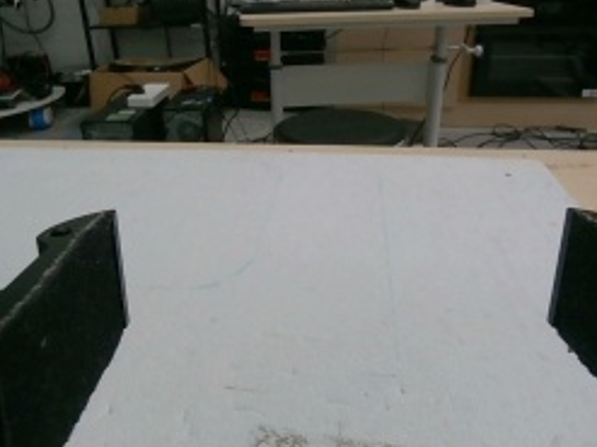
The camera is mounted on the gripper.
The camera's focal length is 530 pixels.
Input: What's the z-distance of pixel [42, 129] from the camera? Answer in m.
Output: 2.76 m
Input: What is the distance between the camera and pixel [455, 95]? Answer in m.
Output: 2.58 m
Input: How far is pixel [259, 73] from me, looking through this camera? Answer in m.
Output: 2.88 m
Input: What is the depth value of pixel [581, 136]? Answer in m.
Output: 2.44 m
Input: Measure the straight-line distance from pixel [581, 136] to pixel [250, 109]. Answer in m.
Output: 1.69 m
Input: Verify: pixel [397, 221] has smaller depth from the camera than pixel [49, 25].
Output: yes
